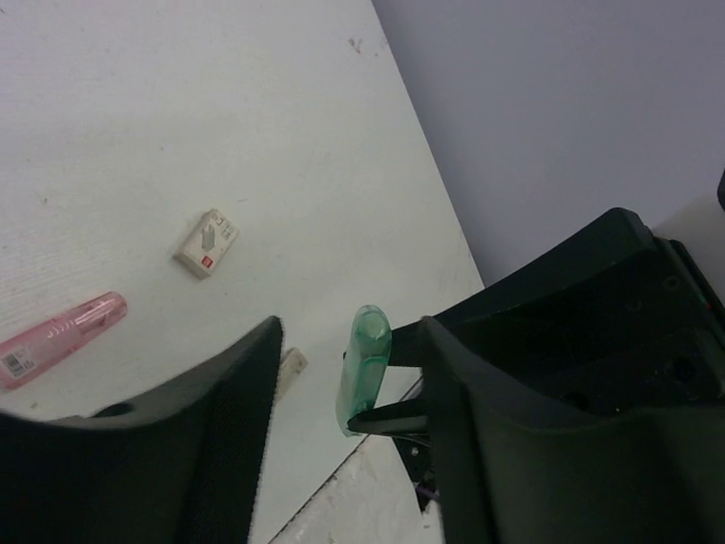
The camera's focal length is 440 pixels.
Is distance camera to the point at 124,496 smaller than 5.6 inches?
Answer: Yes.
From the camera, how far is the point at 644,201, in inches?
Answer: About 24.3 inches.
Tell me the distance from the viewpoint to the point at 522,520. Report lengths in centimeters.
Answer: About 6.5 centimeters from the camera.
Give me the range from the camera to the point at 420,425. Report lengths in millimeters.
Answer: 167 millimeters, roughly.
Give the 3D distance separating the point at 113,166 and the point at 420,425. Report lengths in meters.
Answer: Around 0.308 meters.
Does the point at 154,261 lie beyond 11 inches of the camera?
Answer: Yes.
